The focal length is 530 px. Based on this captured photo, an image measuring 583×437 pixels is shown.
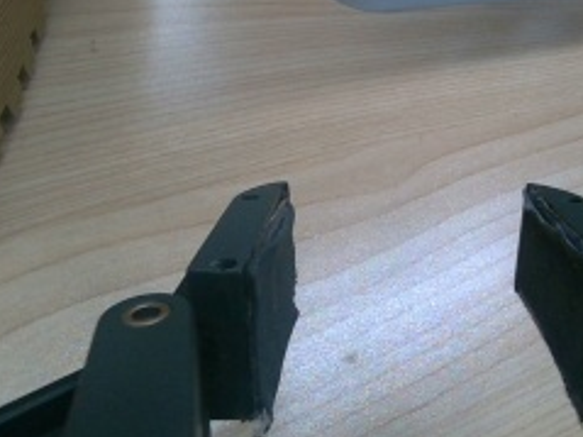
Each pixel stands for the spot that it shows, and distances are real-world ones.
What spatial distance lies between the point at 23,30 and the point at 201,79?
53 millimetres

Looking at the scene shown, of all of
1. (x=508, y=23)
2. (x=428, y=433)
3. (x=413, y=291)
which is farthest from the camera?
(x=508, y=23)

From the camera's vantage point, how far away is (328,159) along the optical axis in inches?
7.14

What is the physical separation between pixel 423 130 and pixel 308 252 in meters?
0.070

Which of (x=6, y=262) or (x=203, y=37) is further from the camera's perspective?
(x=203, y=37)

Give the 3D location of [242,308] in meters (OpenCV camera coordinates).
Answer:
(-0.007, 0.013, 0.080)

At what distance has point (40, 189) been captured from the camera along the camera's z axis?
6.43 inches

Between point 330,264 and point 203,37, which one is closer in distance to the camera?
point 330,264

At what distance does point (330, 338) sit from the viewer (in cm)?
14.6

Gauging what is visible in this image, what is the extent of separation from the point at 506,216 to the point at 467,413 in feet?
0.236

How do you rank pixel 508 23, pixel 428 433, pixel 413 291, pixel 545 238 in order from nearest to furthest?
1. pixel 545 238
2. pixel 428 433
3. pixel 413 291
4. pixel 508 23

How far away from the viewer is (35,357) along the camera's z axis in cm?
13.7

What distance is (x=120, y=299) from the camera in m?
0.147

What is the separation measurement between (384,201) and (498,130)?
0.063 meters

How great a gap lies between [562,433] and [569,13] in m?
0.211

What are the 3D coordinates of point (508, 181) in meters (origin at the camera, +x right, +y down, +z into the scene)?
(0.080, -0.014, 0.185)

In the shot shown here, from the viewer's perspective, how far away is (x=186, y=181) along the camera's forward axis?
170mm

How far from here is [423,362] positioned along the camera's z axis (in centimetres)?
14.5

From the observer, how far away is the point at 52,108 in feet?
0.591

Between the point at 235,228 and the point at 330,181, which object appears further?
the point at 330,181

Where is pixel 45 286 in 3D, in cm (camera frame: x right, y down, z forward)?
(-6.3, 1.8, 14.7)

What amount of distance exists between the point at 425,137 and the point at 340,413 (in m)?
0.105

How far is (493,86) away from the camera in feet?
0.699
